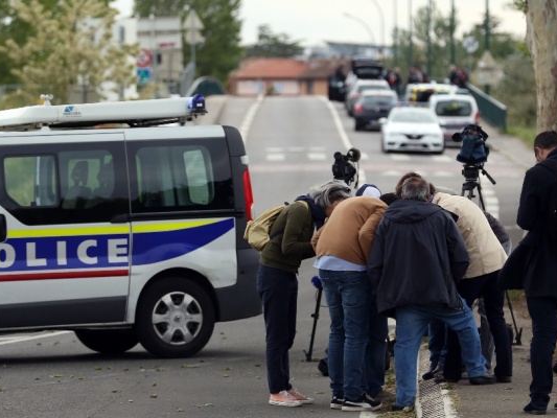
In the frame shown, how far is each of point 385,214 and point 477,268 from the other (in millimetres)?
1132

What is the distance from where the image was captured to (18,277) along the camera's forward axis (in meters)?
13.8

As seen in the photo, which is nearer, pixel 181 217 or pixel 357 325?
pixel 357 325

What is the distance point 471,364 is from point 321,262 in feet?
4.80

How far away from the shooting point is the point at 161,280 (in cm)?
1428

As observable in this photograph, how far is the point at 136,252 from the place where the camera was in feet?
46.3

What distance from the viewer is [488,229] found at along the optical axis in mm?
11032

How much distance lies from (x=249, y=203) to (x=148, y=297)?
130cm

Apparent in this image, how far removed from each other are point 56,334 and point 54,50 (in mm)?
26459

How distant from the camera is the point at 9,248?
13808 millimetres

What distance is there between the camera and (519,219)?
9790mm

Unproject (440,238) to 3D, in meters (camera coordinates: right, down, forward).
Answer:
(1.10, 0.20, 10.25)

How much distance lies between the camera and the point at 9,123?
14.6 meters

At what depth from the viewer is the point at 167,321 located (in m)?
14.3

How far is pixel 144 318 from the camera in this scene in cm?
1422

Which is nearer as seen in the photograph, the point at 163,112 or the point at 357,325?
the point at 357,325

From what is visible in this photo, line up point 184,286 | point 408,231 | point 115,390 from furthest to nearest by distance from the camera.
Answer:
point 184,286, point 115,390, point 408,231

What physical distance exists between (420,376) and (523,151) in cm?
3530

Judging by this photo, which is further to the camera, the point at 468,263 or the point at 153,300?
the point at 153,300

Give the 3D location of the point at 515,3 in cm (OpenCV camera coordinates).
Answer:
(357, -309, 2277)

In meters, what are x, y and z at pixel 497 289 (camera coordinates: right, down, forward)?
(1.65, 0.61, 11.37)

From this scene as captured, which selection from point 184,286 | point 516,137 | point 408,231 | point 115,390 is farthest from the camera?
point 516,137

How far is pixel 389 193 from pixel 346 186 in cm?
32
